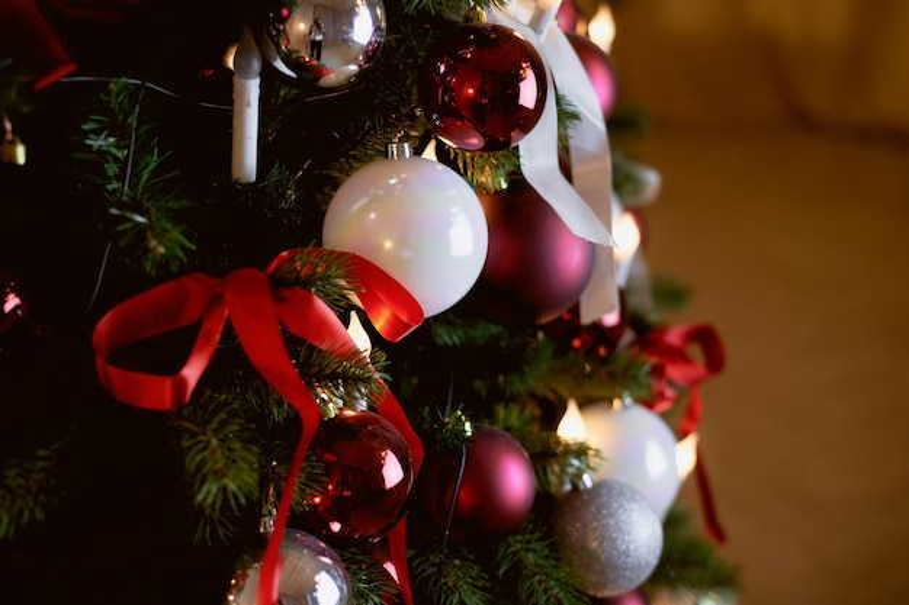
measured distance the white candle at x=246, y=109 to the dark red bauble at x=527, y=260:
0.183 m
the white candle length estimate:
0.080 m
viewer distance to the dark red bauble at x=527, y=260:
0.796 m
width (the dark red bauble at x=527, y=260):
0.080 m
